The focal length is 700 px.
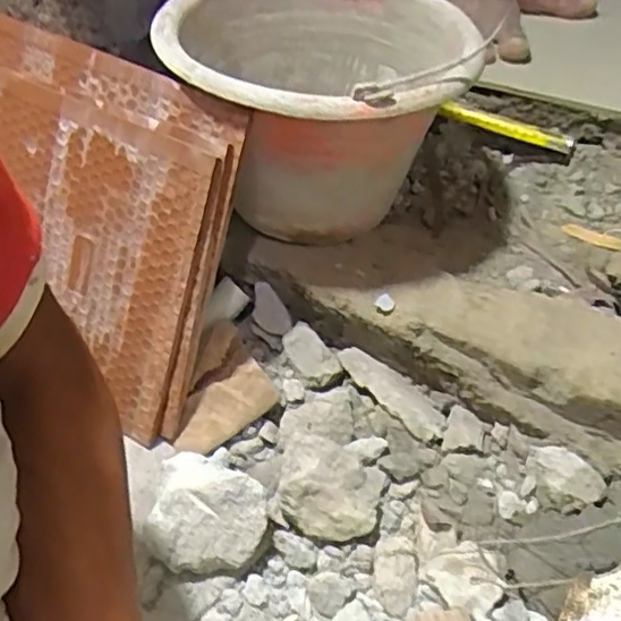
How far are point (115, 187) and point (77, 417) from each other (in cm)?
24.0

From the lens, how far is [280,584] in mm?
524

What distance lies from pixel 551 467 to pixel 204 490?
263 millimetres

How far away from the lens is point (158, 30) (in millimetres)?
555

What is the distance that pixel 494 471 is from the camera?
56.0 centimetres

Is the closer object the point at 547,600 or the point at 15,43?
the point at 547,600

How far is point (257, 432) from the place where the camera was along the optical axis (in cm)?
59.8

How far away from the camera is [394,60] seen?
0.666 metres

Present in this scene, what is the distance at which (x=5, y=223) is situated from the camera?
1.010 ft

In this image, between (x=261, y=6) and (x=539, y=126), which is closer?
(x=261, y=6)

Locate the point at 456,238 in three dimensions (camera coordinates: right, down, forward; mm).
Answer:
(135, -66, 653)

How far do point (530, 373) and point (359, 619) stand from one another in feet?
0.737

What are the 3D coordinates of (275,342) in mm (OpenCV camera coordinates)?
(-32, 30, 645)

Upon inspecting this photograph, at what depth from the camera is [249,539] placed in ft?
1.693

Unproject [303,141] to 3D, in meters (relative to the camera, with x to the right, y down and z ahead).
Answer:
(-0.005, -0.124, 0.519)

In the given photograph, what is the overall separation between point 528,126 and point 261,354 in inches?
14.22

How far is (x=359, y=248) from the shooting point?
0.634 m

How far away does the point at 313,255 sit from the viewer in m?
0.632

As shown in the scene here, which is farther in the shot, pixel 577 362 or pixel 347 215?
pixel 347 215

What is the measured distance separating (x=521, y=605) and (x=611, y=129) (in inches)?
17.80

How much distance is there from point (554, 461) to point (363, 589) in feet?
0.574

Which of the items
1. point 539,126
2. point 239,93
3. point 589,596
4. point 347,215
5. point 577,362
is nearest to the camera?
point 589,596

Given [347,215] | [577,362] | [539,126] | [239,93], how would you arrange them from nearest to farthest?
1. [239,93]
2. [577,362]
3. [347,215]
4. [539,126]
